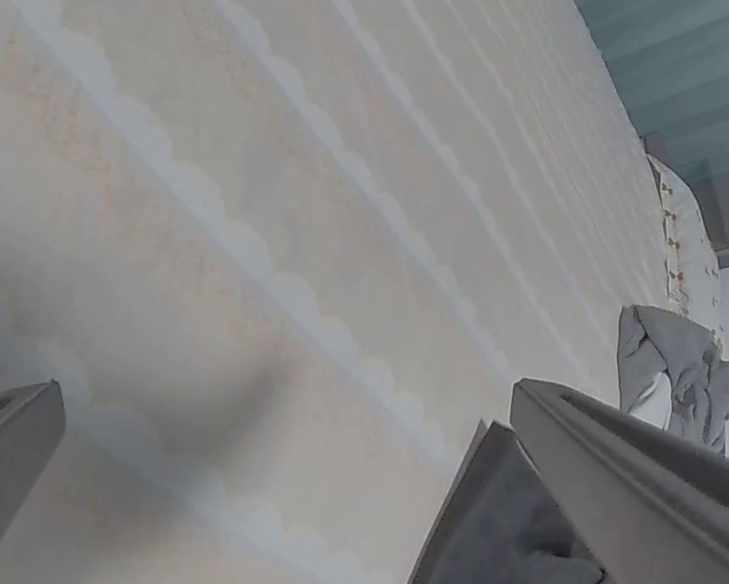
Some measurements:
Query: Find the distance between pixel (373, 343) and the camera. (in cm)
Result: 23 cm
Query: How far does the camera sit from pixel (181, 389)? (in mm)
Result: 149 mm
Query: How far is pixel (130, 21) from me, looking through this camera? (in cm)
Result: 14 cm
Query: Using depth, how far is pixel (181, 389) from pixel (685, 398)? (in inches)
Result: 26 in
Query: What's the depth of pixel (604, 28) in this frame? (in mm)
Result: 1310 mm
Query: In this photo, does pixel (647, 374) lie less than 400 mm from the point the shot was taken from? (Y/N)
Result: N
